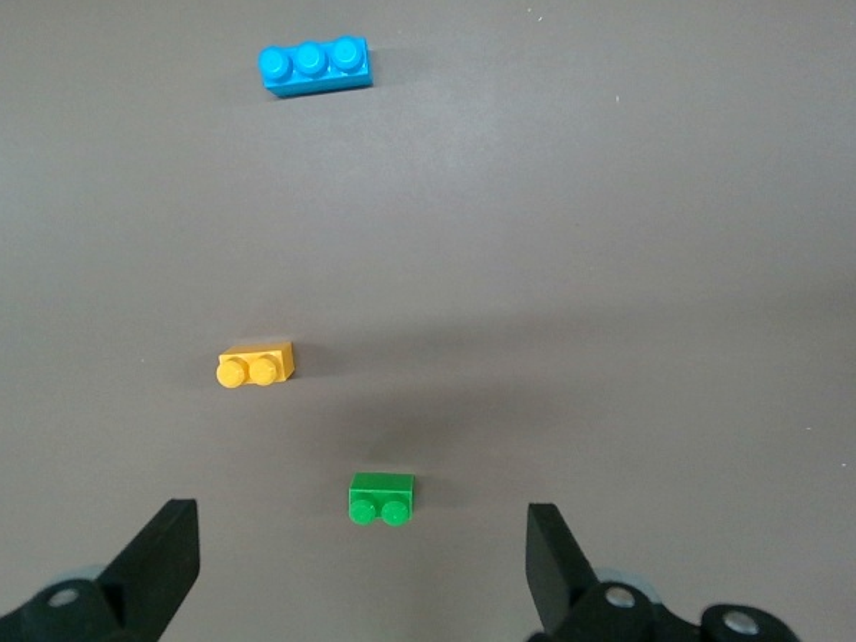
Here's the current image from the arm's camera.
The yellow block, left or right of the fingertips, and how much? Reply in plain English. 11.9 cm to the left to line up with the yellow block.
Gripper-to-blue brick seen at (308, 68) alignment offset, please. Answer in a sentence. Go 7.0 cm to the left and 23.6 cm up.
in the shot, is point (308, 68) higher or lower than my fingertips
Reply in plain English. In the shot, point (308, 68) appears higher than the fingertips.
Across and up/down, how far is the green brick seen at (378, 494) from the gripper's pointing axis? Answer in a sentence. The in-plane displacement from the gripper axis to the green brick seen at (378, 494) amounts to 1.2 cm to the left and 15.9 cm down.
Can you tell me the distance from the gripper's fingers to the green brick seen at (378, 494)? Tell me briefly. About 40.4 cm.
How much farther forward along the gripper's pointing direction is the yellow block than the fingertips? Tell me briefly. 35.6 cm in the pointing direction.
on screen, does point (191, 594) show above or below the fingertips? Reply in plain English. In the frame, point (191, 594) is below the fingertips.
